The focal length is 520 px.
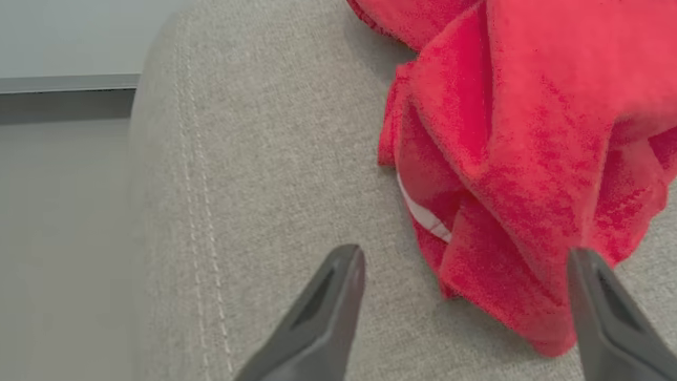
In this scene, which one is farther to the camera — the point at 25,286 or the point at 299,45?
the point at 25,286

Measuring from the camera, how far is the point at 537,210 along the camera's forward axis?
0.365 ft

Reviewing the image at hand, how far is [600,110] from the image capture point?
0.110m

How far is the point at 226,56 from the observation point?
29.0 centimetres

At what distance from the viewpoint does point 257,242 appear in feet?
0.671

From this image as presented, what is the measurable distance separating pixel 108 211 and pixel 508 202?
1.976ft

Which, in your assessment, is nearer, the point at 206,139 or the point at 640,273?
the point at 640,273

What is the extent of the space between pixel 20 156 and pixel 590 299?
2.414 feet

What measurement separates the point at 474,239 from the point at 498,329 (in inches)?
1.60

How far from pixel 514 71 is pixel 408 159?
39mm

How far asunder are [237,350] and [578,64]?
0.138m

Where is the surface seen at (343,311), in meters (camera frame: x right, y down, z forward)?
(0.001, 0.023, 0.098)

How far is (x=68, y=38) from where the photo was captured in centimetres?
62.0

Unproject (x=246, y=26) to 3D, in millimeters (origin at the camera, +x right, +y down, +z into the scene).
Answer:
(-49, -90, 305)

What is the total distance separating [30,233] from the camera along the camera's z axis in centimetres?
61.3

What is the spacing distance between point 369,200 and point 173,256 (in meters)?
0.088

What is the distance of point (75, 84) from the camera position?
0.661 meters

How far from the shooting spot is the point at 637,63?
0.119 metres

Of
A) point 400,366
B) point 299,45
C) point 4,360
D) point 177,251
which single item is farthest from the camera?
point 4,360

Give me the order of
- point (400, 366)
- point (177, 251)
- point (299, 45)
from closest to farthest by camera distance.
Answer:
point (400, 366) < point (177, 251) < point (299, 45)

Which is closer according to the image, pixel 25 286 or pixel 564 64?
pixel 564 64

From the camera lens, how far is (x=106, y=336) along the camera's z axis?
53.7 centimetres

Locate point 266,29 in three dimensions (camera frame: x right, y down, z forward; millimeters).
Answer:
(-37, -87, 297)
